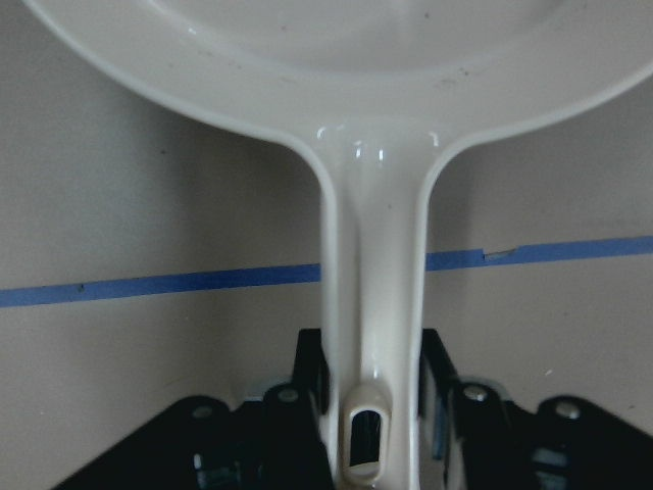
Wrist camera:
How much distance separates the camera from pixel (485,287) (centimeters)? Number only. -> 23.8
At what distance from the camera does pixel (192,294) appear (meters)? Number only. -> 0.234
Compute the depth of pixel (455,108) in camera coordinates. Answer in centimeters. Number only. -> 15.4
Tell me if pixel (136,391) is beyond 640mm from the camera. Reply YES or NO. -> NO
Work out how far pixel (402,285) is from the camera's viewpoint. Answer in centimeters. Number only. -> 14.7
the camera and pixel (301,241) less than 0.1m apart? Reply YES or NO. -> NO
